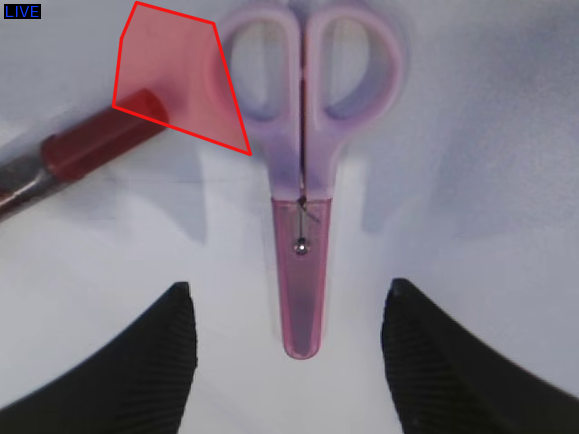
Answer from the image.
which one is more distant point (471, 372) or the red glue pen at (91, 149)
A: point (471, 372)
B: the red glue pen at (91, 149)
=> B
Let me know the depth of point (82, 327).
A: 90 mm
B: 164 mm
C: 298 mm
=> B
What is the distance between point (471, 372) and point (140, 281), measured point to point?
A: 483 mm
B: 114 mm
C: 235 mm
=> B
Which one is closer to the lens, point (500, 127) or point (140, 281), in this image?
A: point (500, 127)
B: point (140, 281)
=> A
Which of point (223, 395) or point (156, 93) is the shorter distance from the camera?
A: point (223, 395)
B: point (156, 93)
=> B
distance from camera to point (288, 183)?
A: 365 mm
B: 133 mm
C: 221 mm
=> B
